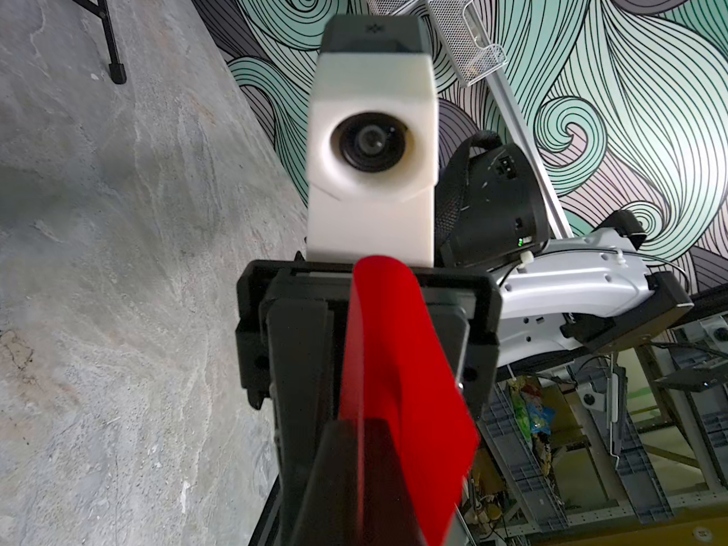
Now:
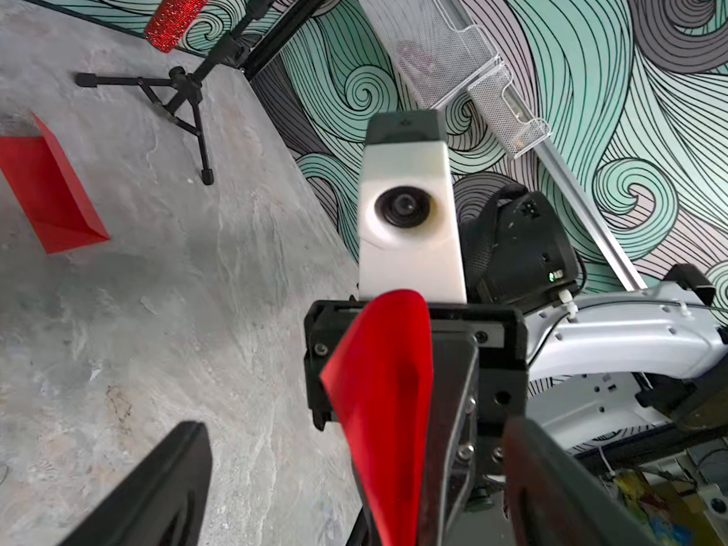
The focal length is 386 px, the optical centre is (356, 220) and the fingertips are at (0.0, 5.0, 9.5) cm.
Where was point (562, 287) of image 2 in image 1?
[525, 249]
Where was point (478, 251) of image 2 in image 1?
[446, 210]
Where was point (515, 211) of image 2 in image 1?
[489, 167]
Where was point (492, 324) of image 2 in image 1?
[462, 292]
